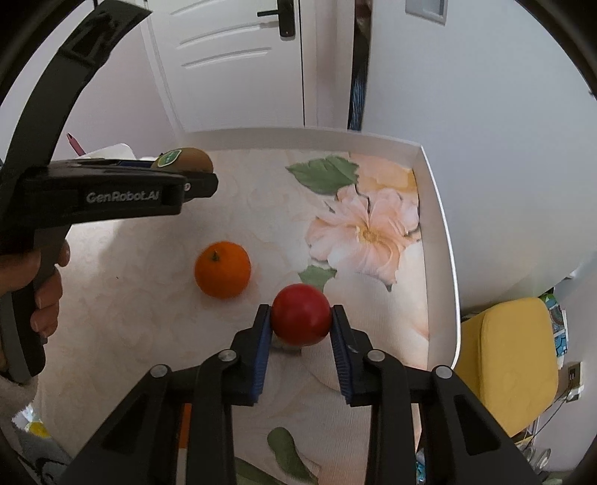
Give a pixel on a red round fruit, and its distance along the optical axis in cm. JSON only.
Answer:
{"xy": [301, 314], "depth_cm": 10.3}

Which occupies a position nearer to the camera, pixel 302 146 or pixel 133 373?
pixel 133 373

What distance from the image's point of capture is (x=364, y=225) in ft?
0.58

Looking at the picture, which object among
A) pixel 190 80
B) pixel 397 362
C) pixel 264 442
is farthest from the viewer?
pixel 190 80

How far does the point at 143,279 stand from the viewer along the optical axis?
0.523ft

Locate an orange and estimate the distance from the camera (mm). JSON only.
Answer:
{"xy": [223, 269], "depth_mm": 133}

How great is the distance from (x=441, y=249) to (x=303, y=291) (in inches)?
3.70

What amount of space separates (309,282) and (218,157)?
0.591 feet

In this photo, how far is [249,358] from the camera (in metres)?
0.07

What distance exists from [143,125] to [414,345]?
1383 millimetres

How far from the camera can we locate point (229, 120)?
1.05m

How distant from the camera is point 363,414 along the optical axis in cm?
10.5

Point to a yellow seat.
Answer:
(519, 351)

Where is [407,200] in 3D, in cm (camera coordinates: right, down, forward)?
(9.7, -4.8, 18.4)

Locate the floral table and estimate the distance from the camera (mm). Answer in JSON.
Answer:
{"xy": [366, 231], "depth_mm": 173}

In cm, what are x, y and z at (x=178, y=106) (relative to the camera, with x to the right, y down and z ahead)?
(-68.5, -84.4, 96.6)

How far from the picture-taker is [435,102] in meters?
0.19

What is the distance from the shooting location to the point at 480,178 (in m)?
0.26

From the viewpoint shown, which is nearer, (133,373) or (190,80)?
(133,373)

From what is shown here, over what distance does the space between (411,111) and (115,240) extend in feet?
1.20

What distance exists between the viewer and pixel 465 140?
0.712ft
